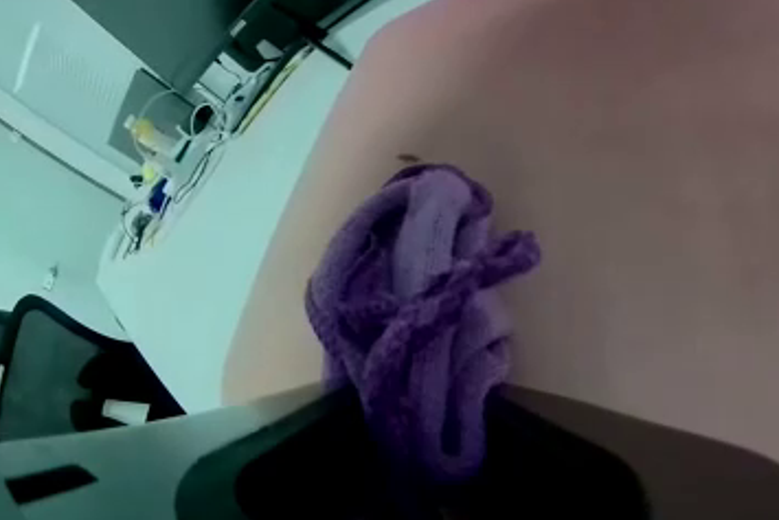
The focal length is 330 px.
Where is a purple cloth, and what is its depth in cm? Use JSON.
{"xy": [409, 321], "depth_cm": 8.5}
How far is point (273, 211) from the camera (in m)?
0.290
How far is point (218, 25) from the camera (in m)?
0.392
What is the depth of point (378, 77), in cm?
28.5
